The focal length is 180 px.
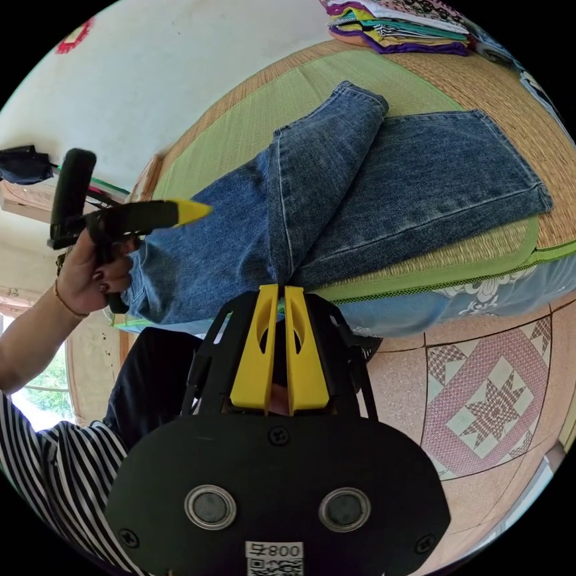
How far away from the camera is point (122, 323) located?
0.688 meters

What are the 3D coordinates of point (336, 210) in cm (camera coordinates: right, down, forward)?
(5.9, -9.5, 21.1)

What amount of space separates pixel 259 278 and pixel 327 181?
15.0 cm

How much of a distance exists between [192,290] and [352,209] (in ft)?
0.977

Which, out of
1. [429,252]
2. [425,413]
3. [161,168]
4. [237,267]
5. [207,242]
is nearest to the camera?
[429,252]

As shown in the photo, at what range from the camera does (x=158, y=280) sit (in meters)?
0.384

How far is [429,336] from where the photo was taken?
1.914 feet

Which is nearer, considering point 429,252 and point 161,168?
point 429,252

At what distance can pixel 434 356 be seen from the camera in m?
0.555

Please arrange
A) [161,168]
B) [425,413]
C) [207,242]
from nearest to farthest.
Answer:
[207,242]
[425,413]
[161,168]

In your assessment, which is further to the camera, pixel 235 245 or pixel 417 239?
pixel 235 245

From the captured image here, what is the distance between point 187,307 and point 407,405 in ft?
2.783

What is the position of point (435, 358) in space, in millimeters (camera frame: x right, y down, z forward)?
(575, 267, 552)

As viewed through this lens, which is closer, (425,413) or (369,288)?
(369,288)

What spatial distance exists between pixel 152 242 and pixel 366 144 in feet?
1.800

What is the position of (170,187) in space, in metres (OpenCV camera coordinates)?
(-0.516, -0.449, 0.647)

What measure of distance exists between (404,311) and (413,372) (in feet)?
2.049

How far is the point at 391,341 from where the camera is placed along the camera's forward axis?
664 mm

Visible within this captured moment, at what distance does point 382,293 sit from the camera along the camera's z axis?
173mm

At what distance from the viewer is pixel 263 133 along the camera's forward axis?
1.161 feet

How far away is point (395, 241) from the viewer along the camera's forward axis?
6.72 inches

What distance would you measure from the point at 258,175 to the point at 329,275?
0.716ft

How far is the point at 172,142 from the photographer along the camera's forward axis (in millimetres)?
810
